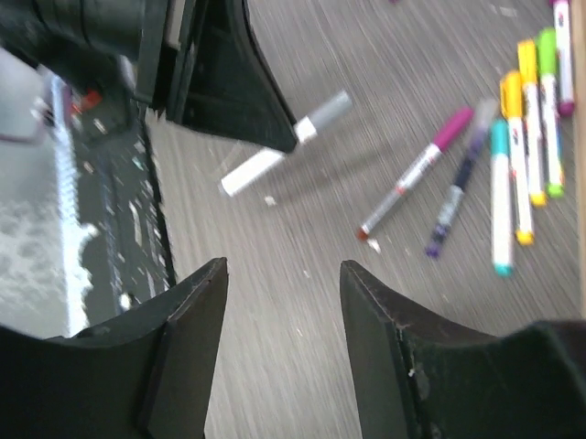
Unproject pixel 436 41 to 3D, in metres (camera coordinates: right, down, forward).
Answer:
(0.138, -0.170, 0.332)

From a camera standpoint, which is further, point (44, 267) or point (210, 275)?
point (44, 267)

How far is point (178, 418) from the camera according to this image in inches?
3.36

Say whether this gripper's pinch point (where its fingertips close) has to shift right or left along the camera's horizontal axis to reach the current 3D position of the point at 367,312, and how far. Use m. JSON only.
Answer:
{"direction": "right", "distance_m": 0.024}

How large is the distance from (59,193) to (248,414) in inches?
13.75

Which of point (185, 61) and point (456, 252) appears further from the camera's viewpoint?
point (456, 252)

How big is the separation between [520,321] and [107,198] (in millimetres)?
418

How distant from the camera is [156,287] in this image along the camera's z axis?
36.2 centimetres

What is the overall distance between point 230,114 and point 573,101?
0.847 ft

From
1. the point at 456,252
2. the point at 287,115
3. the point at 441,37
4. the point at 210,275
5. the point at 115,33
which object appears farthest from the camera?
the point at 441,37

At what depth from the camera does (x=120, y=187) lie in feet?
1.349

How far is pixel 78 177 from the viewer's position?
43.7 cm

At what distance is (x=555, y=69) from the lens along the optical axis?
0.284 meters

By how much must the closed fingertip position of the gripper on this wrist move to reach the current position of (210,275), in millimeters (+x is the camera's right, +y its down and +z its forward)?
(-24, 0, -29)

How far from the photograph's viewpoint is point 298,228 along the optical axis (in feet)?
1.079

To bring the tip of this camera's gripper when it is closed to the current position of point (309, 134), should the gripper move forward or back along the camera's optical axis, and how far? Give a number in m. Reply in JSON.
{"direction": "forward", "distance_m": 0.100}

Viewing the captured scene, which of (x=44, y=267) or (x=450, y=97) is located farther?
(x=44, y=267)

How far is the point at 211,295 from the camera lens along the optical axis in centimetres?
12.2

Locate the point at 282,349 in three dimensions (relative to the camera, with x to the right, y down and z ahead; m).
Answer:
(-0.005, 0.107, 0.305)

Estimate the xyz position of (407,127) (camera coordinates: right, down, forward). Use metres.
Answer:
(0.107, -0.086, 0.320)

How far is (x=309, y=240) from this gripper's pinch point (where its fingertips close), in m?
0.174

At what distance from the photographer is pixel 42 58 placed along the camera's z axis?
0.388m

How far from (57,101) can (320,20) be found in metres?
0.373

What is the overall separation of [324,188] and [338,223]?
3.6 cm

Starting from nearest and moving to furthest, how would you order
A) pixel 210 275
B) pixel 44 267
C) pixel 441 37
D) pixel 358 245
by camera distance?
pixel 210 275
pixel 358 245
pixel 441 37
pixel 44 267

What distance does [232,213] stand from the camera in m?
0.355

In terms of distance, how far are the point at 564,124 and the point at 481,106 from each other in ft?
0.201
